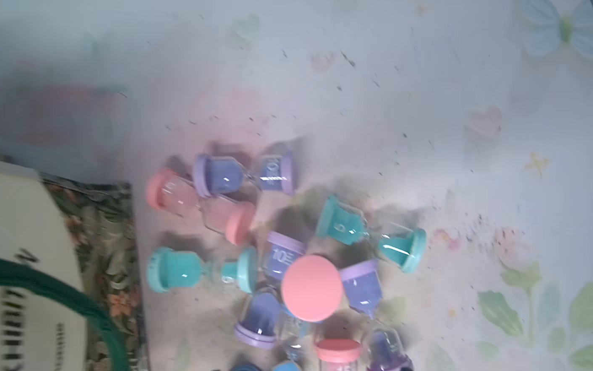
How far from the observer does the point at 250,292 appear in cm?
27.6

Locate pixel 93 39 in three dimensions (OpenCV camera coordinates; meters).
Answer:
(-0.270, -0.179, 0.402)

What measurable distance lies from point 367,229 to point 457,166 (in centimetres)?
11.9

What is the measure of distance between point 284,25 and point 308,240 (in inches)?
9.94

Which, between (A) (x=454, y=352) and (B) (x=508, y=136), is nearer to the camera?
(A) (x=454, y=352)

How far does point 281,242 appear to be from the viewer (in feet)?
0.888

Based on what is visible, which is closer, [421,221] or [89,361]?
[89,361]

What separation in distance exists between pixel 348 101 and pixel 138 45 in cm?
28.1

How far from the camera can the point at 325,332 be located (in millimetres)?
286

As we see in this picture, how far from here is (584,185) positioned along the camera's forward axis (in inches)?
11.69

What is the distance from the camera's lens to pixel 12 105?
0.388 meters

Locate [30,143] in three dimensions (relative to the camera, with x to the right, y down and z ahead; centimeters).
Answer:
(-33.7, -4.8, 37.1)

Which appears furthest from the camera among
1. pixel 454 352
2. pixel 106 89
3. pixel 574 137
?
pixel 106 89

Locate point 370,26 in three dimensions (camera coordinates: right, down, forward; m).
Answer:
(0.090, -0.178, 0.365)

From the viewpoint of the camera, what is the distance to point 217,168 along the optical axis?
0.305 m

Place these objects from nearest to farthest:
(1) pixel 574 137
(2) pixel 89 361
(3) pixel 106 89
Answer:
(2) pixel 89 361 → (1) pixel 574 137 → (3) pixel 106 89

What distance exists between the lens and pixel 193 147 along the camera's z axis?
0.348 m

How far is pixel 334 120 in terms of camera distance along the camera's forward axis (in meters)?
0.340

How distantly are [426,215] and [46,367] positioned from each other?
346 mm

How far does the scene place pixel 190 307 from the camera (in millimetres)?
301

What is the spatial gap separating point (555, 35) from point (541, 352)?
0.329 meters

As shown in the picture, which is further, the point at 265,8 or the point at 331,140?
the point at 265,8

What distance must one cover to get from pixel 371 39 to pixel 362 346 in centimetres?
32.9
